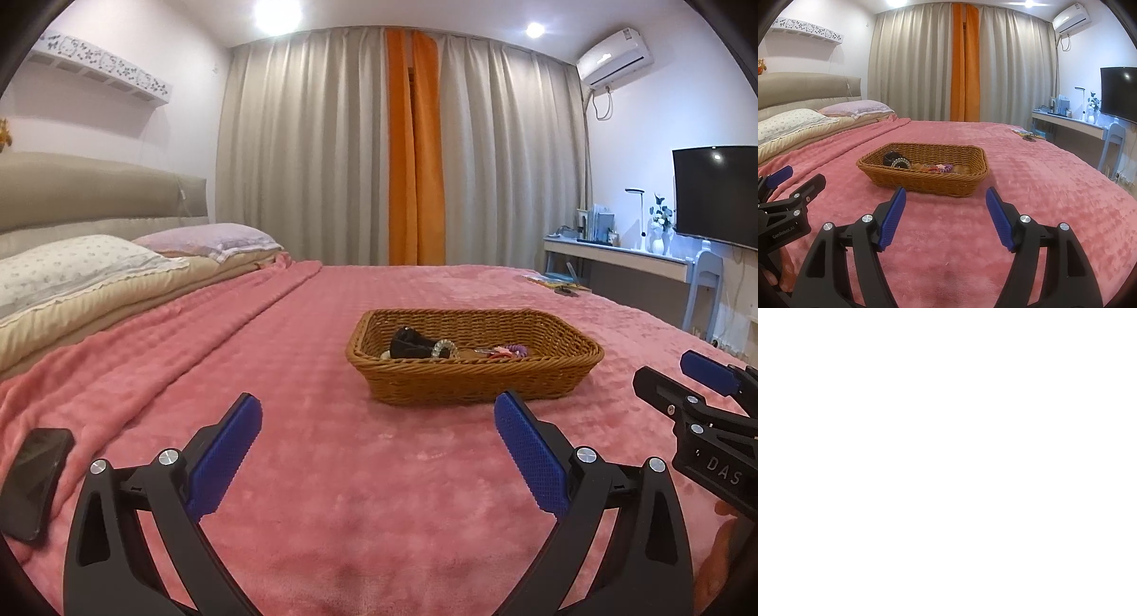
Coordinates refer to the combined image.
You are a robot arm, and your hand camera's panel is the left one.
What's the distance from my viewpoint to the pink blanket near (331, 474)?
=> 19.8 cm
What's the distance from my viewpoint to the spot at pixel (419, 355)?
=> 30.8 cm
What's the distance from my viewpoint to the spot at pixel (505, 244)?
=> 206.3 cm
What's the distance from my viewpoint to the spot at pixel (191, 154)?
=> 148.7 cm
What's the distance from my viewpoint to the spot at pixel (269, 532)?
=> 13.8 cm
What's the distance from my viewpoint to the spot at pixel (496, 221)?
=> 202.2 cm
